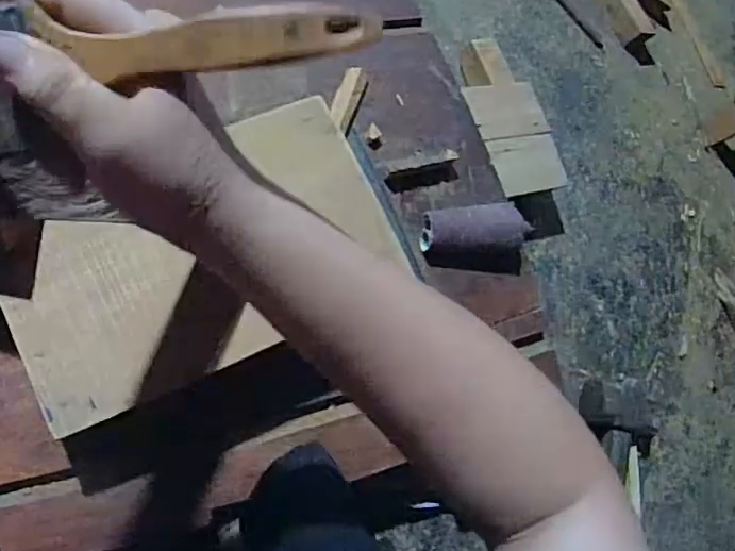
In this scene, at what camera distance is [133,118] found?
19.9 centimetres

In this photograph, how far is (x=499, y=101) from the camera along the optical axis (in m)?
0.751

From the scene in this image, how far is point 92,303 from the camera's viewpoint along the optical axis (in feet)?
1.435

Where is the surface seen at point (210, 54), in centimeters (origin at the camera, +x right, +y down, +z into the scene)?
(-4.7, -7.3, 20.3)

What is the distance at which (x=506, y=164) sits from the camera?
706 mm

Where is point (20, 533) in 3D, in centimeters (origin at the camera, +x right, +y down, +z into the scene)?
(-25.8, 20.1, 42.1)

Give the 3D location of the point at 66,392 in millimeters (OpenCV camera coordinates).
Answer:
(-208, 82, 416)

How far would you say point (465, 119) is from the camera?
0.691 metres

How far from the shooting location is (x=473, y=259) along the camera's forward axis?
2.058 ft

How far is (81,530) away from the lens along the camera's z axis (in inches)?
17.47

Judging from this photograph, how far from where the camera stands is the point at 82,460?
0.469 metres

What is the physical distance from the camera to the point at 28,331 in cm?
41.7
